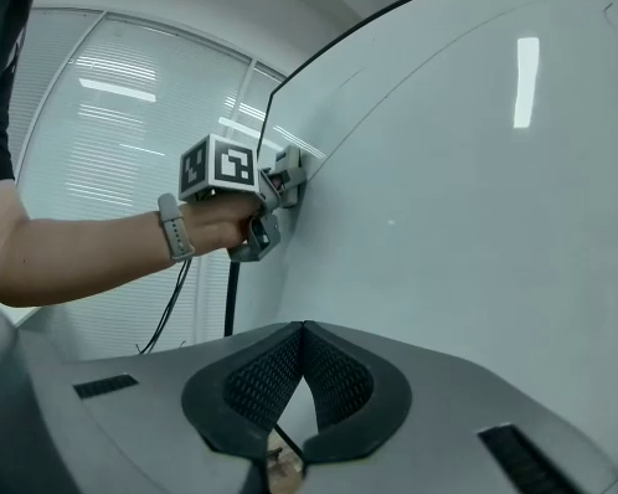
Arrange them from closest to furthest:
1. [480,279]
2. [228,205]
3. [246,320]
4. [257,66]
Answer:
[480,279]
[228,205]
[246,320]
[257,66]

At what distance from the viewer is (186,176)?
202 millimetres

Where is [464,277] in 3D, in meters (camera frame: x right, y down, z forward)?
(0.148, 0.033, 0.149)

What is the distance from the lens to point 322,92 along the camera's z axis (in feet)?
1.05

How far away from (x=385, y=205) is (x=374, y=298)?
11.6cm

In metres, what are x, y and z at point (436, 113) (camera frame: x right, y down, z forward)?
(0.153, -0.155, 0.163)

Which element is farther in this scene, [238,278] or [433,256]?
[238,278]

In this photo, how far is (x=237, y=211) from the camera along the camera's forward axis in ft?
0.77

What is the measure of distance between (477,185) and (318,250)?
0.23 m

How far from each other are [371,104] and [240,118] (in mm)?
1051

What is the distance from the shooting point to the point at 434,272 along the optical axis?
172mm

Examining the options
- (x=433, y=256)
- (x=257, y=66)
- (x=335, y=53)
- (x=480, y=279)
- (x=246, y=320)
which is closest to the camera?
(x=480, y=279)

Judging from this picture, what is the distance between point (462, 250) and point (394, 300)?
92 mm

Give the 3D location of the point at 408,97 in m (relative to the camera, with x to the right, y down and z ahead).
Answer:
(0.136, -0.198, 0.187)

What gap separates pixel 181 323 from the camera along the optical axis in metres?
0.91

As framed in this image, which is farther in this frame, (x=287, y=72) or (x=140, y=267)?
(x=287, y=72)

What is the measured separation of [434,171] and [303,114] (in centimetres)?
33.1

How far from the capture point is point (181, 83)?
0.70 meters

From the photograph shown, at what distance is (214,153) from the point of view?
0.616 feet

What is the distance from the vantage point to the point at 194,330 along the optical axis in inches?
37.31

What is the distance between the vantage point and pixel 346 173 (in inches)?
10.48

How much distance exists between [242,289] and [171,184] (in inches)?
29.05
